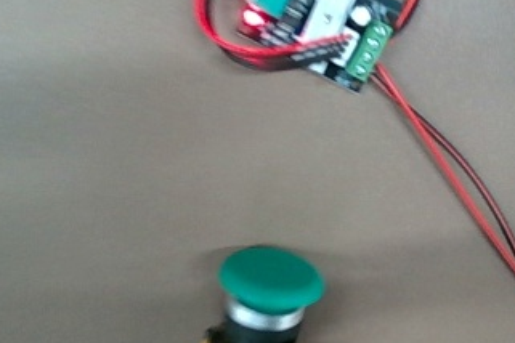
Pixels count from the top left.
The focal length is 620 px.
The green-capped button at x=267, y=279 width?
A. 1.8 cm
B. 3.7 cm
B

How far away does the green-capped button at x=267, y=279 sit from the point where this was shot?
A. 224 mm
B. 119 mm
A

